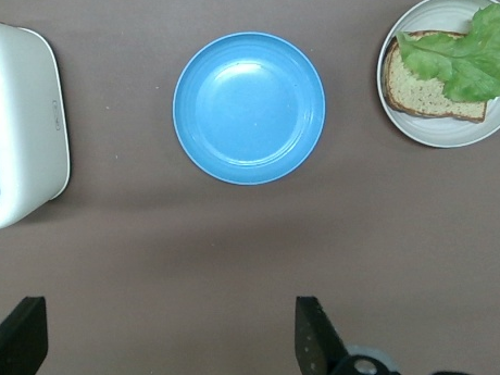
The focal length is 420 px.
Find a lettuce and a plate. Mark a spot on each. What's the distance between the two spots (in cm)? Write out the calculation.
Lettuce: pixel (479, 64), depth ≈ 53.6 cm
Plate: pixel (250, 102), depth ≈ 56.5 cm
Offset in the image plane ≈ 29.6 cm
Depth offset = 56.5 - 53.6 = 2.9 cm
Total distance = √(offset in the image plane² + depth offset²) = √(29.6² + 2.9²) = 29.7 cm
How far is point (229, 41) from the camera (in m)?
0.541
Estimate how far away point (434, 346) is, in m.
0.619
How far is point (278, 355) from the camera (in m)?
0.623
